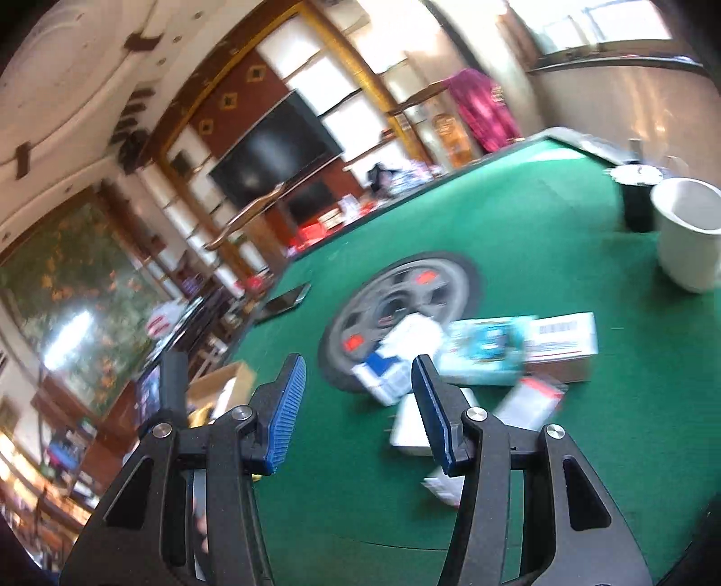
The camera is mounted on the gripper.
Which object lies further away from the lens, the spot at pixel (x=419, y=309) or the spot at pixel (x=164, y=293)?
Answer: The spot at pixel (x=164, y=293).
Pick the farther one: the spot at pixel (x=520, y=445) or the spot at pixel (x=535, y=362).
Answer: The spot at pixel (x=535, y=362).
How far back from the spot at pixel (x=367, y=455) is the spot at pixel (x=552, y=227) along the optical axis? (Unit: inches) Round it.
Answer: 2 inches.
